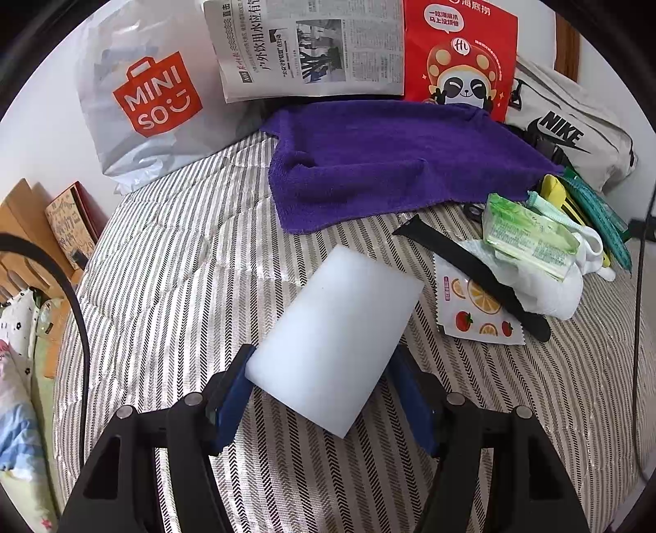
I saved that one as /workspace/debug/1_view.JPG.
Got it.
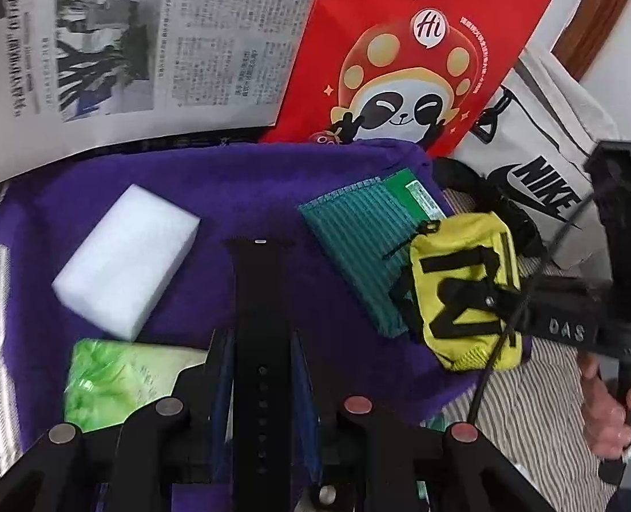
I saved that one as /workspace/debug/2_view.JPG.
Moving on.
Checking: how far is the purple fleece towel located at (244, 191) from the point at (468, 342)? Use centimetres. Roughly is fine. 19 centimeters
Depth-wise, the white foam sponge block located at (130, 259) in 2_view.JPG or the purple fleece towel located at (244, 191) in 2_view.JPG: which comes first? the white foam sponge block
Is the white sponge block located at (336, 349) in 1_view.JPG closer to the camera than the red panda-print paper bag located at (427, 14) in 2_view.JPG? yes
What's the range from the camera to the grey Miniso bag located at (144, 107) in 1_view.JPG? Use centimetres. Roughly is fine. 17 centimeters
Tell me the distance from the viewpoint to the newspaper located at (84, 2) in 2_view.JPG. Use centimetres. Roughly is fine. 12 centimeters
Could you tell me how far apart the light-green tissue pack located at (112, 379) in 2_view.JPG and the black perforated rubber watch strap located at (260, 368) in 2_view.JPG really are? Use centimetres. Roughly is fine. 8 centimeters
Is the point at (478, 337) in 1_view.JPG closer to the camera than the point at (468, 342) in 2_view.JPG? yes
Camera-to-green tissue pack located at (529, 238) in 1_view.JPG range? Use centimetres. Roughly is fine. 12 centimeters
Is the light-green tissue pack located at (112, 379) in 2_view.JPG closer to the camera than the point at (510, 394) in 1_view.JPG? no
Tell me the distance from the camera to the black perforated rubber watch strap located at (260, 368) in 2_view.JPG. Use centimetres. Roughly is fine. 12 centimeters
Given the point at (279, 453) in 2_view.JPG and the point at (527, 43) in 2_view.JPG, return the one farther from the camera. the point at (527, 43) in 2_view.JPG
